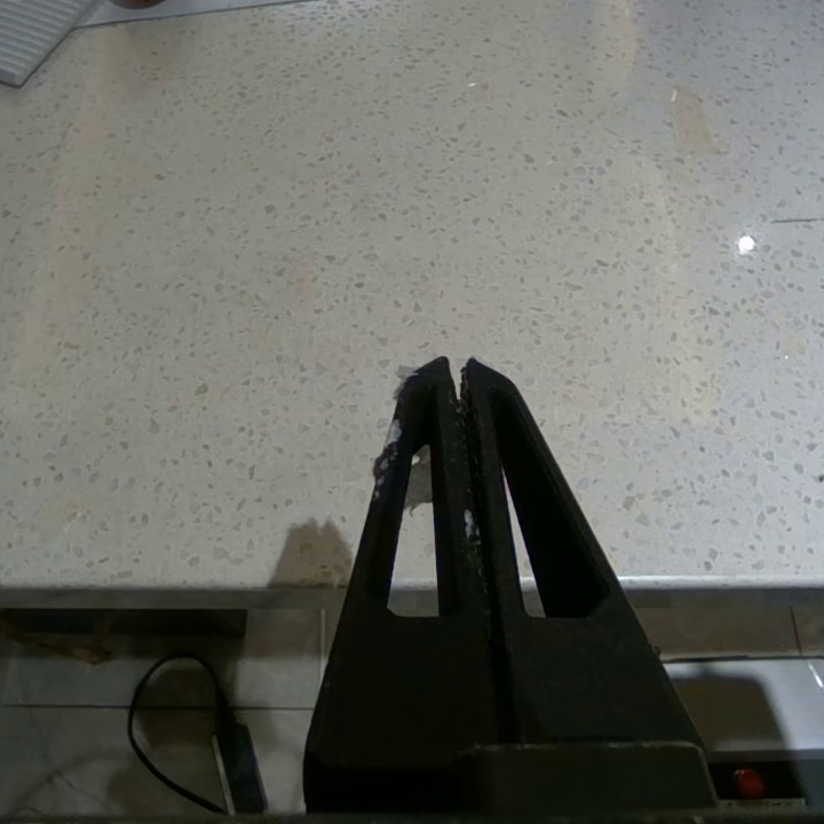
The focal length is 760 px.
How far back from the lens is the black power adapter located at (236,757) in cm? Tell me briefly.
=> Maybe 105.5 cm.
